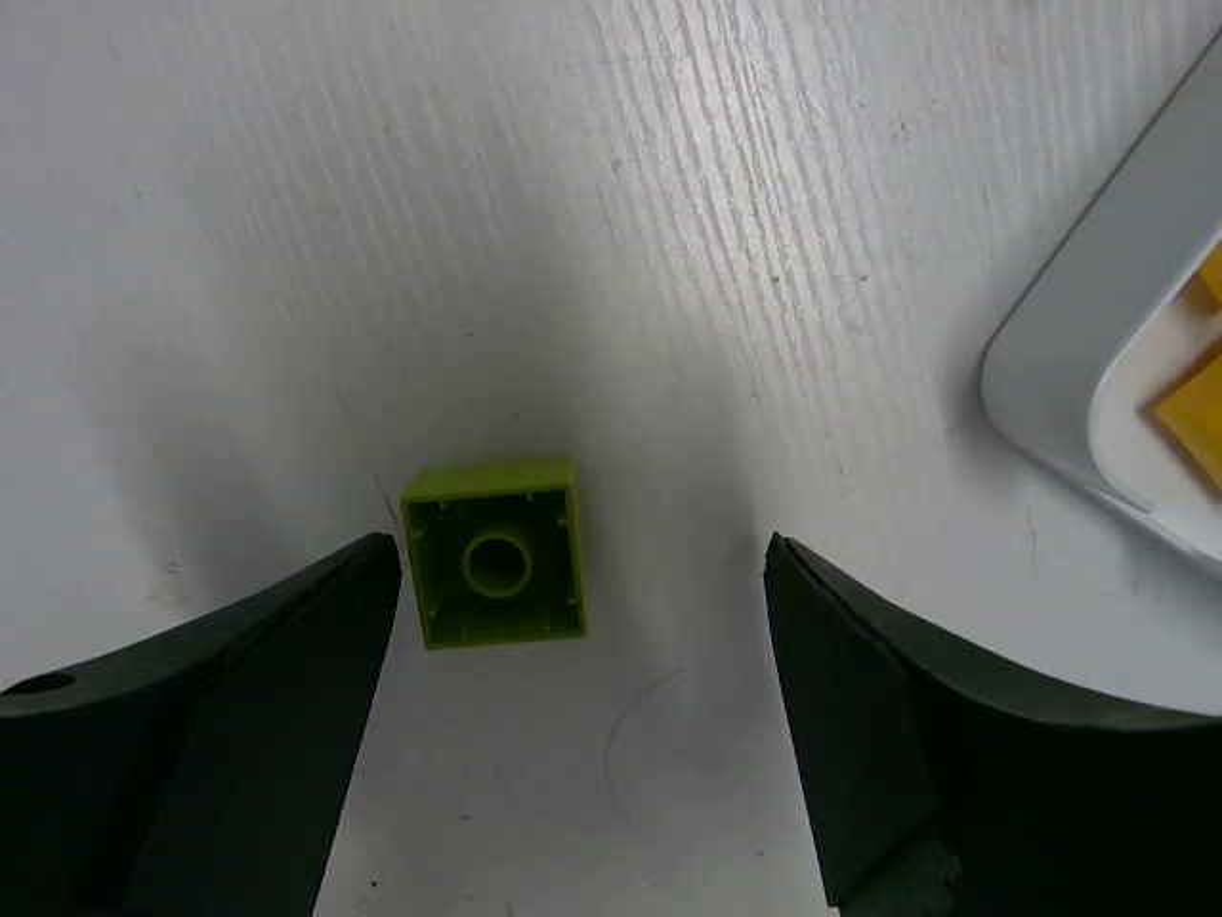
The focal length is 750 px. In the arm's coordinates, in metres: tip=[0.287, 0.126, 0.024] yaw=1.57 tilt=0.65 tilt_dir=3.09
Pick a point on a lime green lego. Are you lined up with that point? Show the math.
Lime green lego: pixel (493, 535)
Spot straight below the gripper: (579, 553)
Gap right in the image: about -0.016 m
Gap up in the image: about 0.007 m
Image right, in the arm's axes = (cos(yaw), sin(yaw)) = (cos(1.57), sin(1.57)) = (0.001, 1.000)
Image up, in the arm's axes = (-sin(yaw), cos(yaw)) = (-1.000, 0.001)
Move = gap right * image right + gap up * image up = -0.016 * (0.001, 1.000) + 0.007 * (-1.000, 0.001) = (-0.007, -0.016) m
New position = tip + move = (0.287, 0.126) + (-0.007, -0.016) = (0.280, 0.110) m
Distance to move = sqrt((-0.007)^2 + (-0.016)^2) = 0.017 m
Lined up (within 0.02 m)? 0.017 < 0.02, so yes
